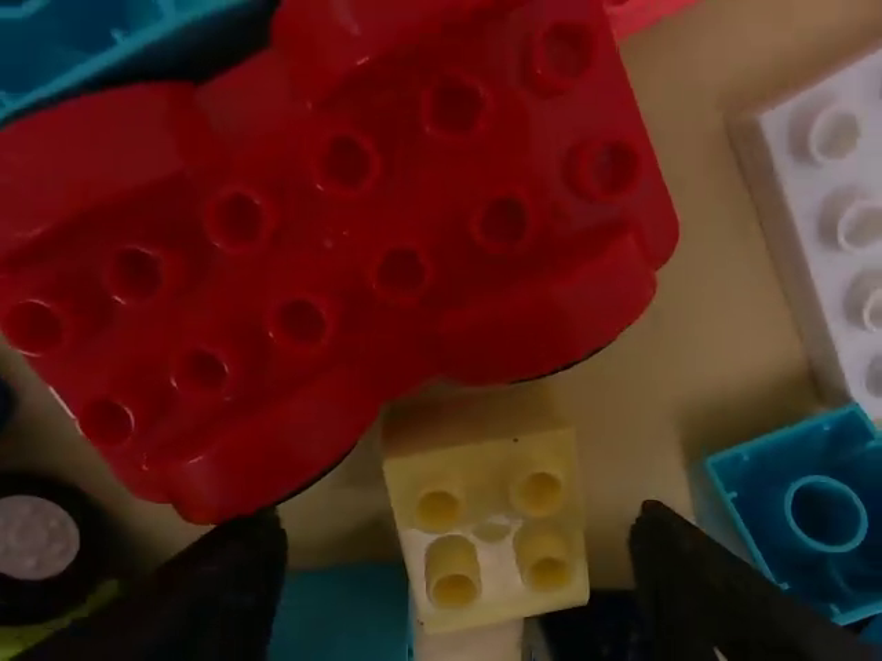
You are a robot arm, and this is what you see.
<question>After rotating this photo by 180 degrees, is the black wheel to the right or left of the white brick at 827,208?</question>
<answer>right</answer>
<question>In 'from the camera, the pale yellow brick at 491,518 is on the ___ of the teal brick at 812,508', which option is correct, right or left?</question>
<answer>left</answer>
<question>If the camera panned left, would the black wheel's distance from the centre of the view grow?</question>
<answer>no</answer>
<question>To line up the gripper with the white brick at 827,208, which way, right or left, should the white brick at 827,208 be moved in the camera's view?</question>
<answer>left</answer>
